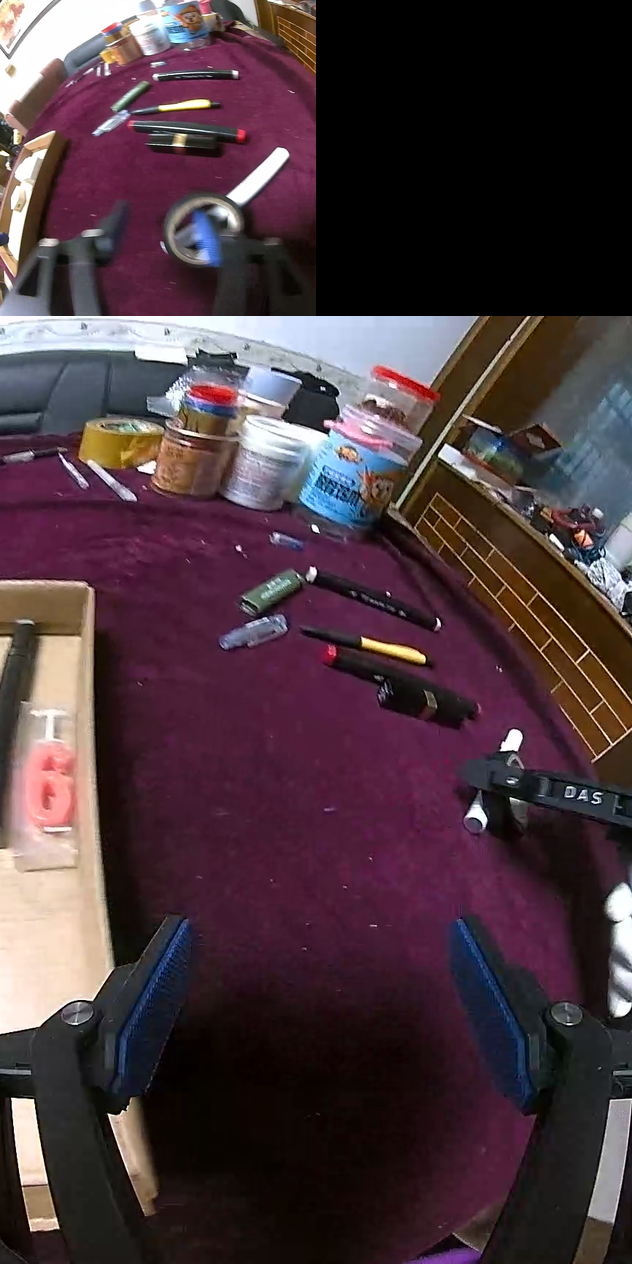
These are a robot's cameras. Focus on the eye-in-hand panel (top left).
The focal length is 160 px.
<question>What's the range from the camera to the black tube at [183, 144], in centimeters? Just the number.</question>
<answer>15.8</answer>
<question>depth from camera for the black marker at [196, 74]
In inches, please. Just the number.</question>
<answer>8.9</answer>
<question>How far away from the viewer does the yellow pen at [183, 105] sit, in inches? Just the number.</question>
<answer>7.9</answer>
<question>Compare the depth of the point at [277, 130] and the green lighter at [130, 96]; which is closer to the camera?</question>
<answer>point at [277, 130]</answer>
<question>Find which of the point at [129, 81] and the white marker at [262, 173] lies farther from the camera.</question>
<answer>point at [129, 81]</answer>
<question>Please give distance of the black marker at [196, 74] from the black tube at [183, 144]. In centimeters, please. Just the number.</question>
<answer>14.6</answer>
